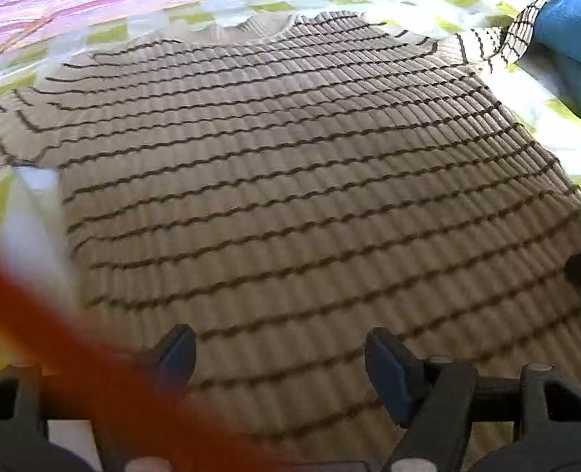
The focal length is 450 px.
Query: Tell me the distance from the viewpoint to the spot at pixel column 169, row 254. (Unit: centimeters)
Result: 23.9 centimeters.
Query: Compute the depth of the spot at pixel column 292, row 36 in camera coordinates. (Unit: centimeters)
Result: 45.9 centimeters.
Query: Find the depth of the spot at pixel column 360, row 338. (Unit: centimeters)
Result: 20.7 centimeters.
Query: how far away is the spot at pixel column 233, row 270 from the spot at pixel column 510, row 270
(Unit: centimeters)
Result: 15.5 centimeters.
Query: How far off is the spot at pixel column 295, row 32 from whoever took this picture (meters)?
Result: 0.468 meters.
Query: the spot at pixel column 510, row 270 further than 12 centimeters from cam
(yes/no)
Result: Yes.
